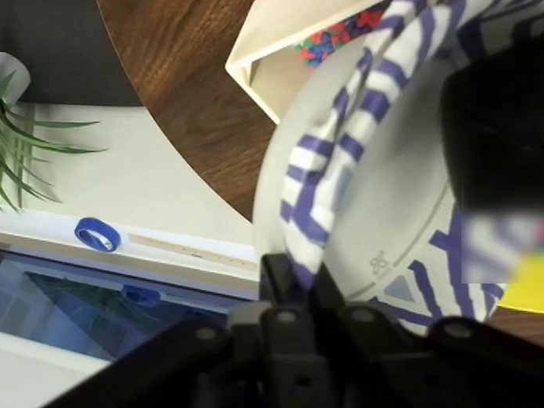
The striped cloth located at (340, 135) lies at roughly 14.7cm from the camera.
The spot at (423, 126) lies at roughly 20.1cm from the camera.
A string stretched from the striped cloth located at (340, 135) to the spot at (356, 342) would measure 5.3cm.
The camera sees the spot at (209, 395) at a depth of 12.0cm.
From where the picture was taken, the spot at (311, 60) is about 39.5cm away.
